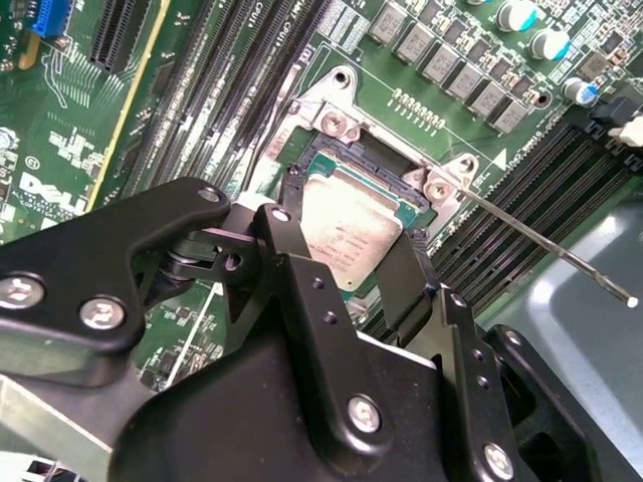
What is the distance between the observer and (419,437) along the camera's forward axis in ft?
0.240

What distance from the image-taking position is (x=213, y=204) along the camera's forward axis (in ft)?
0.343

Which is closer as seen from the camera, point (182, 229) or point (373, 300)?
point (182, 229)

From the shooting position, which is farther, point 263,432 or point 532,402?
point 532,402

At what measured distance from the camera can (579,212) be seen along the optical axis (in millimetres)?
156

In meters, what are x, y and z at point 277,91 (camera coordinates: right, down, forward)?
(-0.014, -0.049, 0.134)

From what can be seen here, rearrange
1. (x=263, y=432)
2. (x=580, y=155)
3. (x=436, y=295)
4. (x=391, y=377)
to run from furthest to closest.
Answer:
1. (x=580, y=155)
2. (x=436, y=295)
3. (x=391, y=377)
4. (x=263, y=432)

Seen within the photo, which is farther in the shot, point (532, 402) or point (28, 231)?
point (28, 231)

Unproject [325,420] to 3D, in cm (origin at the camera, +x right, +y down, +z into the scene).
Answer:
(0.1, 2.8, 6.1)

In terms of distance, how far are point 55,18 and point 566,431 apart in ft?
0.591

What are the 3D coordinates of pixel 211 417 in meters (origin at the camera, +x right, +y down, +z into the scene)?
(-0.016, 0.027, 0.059)

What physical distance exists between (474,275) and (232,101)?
0.399ft

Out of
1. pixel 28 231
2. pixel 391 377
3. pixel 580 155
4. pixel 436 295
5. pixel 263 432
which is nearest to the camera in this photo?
pixel 263 432

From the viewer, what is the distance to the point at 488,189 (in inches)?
6.03

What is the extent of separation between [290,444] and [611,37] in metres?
0.151

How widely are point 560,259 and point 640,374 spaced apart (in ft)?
0.180

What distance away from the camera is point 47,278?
6.3 centimetres

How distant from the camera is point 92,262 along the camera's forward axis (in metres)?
0.070

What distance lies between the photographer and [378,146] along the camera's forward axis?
5.65 inches

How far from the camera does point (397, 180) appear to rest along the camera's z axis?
0.149 meters

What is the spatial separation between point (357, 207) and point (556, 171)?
0.076 m

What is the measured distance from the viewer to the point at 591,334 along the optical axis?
0.147 meters

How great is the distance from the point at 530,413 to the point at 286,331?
0.068 m
